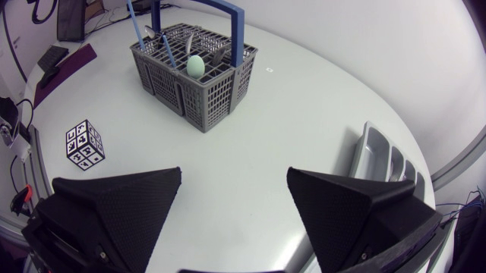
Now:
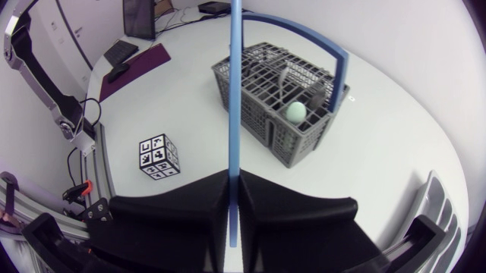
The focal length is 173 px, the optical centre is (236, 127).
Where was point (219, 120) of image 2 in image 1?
[138, 99]
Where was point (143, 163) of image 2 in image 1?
[69, 151]
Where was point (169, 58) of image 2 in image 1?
[95, 56]
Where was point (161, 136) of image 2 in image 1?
[84, 122]
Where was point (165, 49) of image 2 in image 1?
[93, 48]
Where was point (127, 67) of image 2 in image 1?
[58, 69]
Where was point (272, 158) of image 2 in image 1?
[189, 126]
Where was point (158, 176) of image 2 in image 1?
[85, 165]
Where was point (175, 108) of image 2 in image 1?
[98, 99]
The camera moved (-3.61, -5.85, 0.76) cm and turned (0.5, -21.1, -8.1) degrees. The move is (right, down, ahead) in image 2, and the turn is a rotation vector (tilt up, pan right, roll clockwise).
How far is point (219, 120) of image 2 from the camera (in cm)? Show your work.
In image 1: (138, 99)
Lens distortion: too large to triangulate
Depth ≈ 39.0 cm
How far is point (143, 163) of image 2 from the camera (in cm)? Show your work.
In image 1: (69, 151)
Lens distortion: too large to triangulate
Depth ≈ 27.6 cm
